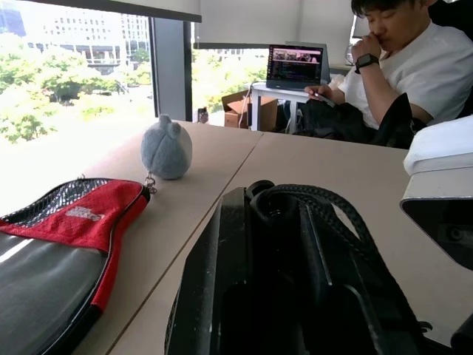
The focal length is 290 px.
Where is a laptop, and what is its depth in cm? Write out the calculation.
Pixel: (294, 66)
Edge pixels: (268, 65), (321, 70)
Apparent size = √((321 − 268)² + (70 − 65)²) = 53 px
Actual size ≈ 21.5 cm
Depth = focal length × actual size / apparent size = 290 × 21.5 / 53 = 117.6 cm
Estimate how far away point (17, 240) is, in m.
0.246
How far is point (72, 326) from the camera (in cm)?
18.2
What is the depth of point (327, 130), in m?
0.864
